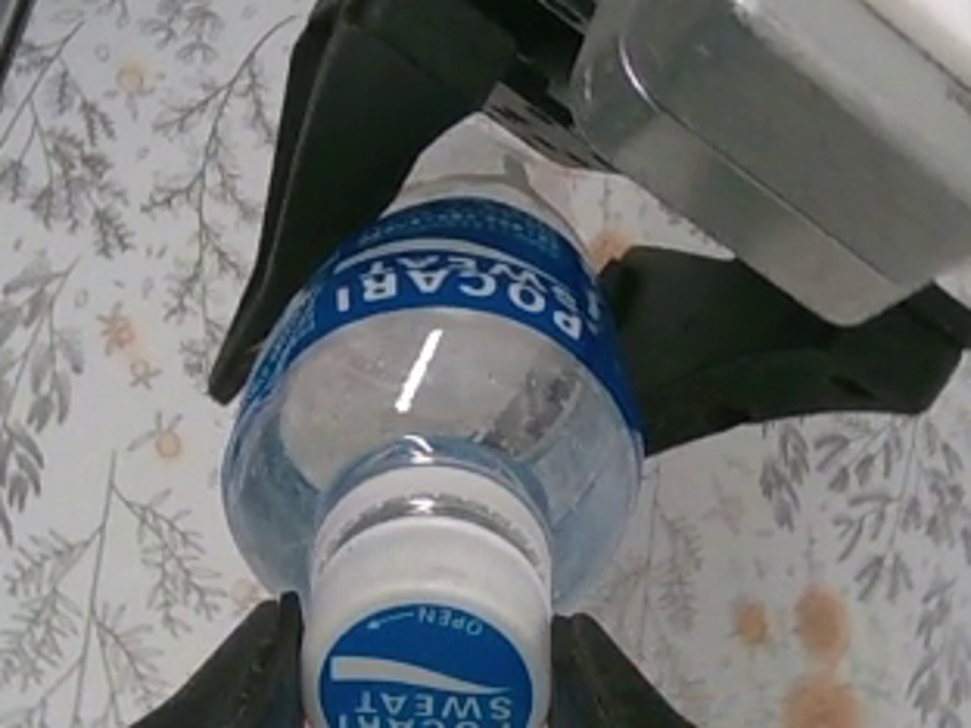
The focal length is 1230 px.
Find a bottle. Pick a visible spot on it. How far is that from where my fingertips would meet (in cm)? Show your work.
Where the fingertips would meet: pixel (430, 638), depth ≈ 14.9 cm
Bottle: pixel (440, 378), depth ≈ 17.3 cm
Ahead = object depth - fingertip depth = 17.3 - 14.9 = 2.4 cm
Right of the fingertips ≈ 0.1 cm
Down from the fingertips ≈ -3.4 cm
Distance = √(ahead² + right² + down²) = √(2.4² + 0.1² + (-3.4)²) = 4.2 cm
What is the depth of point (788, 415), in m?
0.21
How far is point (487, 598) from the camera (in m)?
0.14
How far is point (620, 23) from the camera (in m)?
0.12
